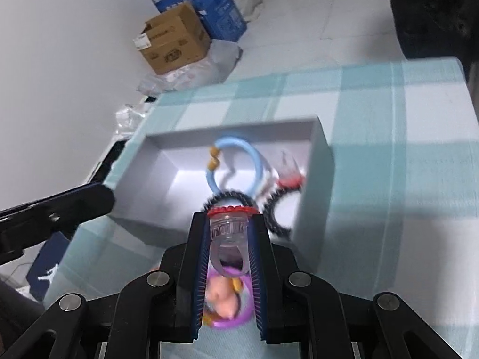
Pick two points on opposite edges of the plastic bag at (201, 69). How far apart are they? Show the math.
True size ≈ 44.9 cm
Opposite edges: (153, 96), (239, 48)
Apparent size = √((239 − 153)² + (96 − 48)²) = 98 px
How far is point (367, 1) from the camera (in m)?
1.202
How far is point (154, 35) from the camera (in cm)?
114.3
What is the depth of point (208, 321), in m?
0.180
